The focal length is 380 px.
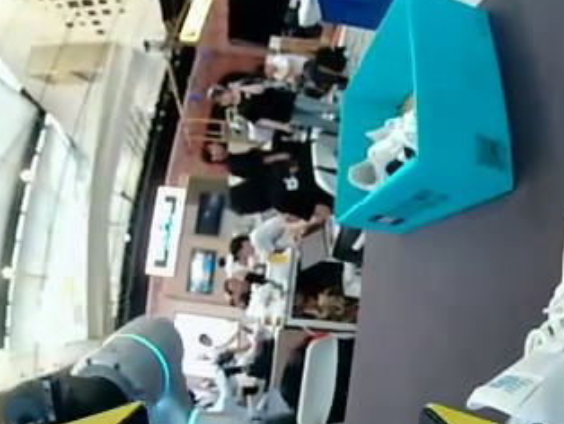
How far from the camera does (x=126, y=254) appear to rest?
684.4 centimetres

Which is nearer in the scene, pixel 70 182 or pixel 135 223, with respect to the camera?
pixel 70 182

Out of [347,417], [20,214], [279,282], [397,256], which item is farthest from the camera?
[20,214]

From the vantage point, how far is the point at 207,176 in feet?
22.769

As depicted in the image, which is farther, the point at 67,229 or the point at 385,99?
the point at 67,229

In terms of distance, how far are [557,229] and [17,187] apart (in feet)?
21.389

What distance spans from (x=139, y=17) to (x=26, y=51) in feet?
7.130

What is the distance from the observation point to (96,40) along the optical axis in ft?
19.504

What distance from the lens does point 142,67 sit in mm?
6614

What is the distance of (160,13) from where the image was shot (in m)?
6.218

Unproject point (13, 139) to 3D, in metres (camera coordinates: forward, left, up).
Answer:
(4.874, 4.239, 1.347)

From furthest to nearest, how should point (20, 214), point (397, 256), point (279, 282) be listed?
point (20, 214), point (279, 282), point (397, 256)

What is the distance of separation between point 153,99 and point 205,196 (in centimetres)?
232.2

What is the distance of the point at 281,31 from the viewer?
5946 millimetres

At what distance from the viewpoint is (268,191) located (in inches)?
80.50

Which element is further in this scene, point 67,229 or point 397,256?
point 67,229

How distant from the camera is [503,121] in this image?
419 millimetres

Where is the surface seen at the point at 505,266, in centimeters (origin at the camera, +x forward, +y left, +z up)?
(39.7, -27.0, -5.7)

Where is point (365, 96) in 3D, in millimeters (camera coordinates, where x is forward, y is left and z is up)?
(790, -179, 258)

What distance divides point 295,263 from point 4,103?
5.267 meters

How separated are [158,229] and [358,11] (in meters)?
5.332

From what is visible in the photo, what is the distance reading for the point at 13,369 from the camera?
4.398 m

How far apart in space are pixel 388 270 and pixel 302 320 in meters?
1.941
